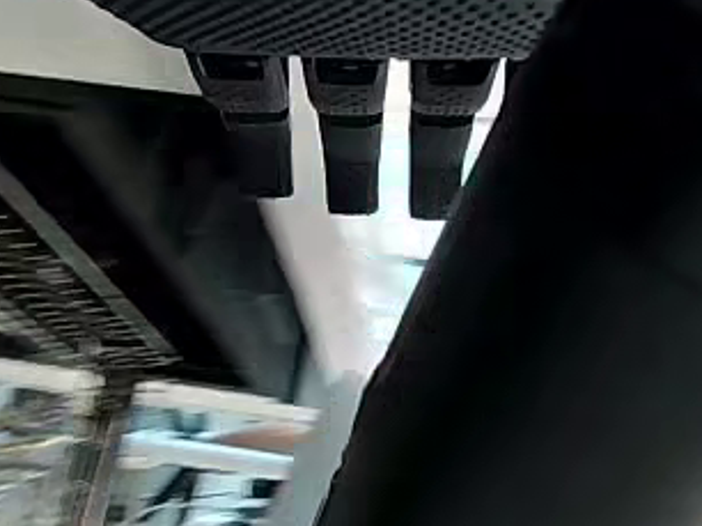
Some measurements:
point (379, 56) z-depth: 9.4 cm
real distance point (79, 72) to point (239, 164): 20.2 cm
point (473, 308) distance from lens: 5.2 cm
